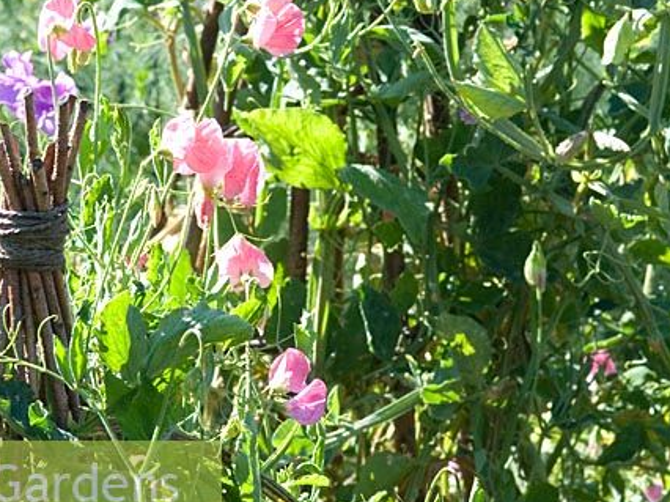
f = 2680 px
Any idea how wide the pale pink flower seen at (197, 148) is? About 0.04 m.
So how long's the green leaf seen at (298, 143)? About 0.07 m.
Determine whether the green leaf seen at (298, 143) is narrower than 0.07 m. Yes.
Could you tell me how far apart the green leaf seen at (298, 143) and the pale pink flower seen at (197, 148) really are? About 0.21 m.
